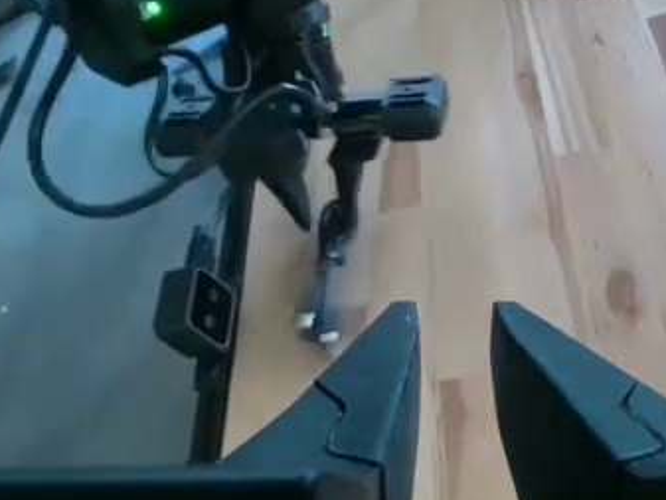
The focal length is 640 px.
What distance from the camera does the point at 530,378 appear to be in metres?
0.081

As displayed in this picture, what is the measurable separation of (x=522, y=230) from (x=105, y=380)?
139.5 centimetres

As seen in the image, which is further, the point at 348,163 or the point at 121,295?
the point at 121,295

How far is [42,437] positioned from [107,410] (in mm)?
177

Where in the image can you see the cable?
(327, 246)

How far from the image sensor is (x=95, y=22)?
1.019ft

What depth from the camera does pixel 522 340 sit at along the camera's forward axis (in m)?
0.086

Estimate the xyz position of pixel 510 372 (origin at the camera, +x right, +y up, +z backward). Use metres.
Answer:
(0.026, -0.017, -0.090)

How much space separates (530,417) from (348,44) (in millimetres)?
526

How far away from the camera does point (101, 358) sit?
1635 millimetres

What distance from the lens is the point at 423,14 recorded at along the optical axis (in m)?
0.550

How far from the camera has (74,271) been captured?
1.838m

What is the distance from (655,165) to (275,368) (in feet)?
0.919

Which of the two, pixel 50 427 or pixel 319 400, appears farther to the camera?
pixel 50 427

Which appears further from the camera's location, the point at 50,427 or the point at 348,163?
the point at 50,427

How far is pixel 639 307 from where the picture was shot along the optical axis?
0.354 m

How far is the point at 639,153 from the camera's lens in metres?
0.403

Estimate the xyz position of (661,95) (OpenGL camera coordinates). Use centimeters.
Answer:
(22.8, 10.7, -41.8)
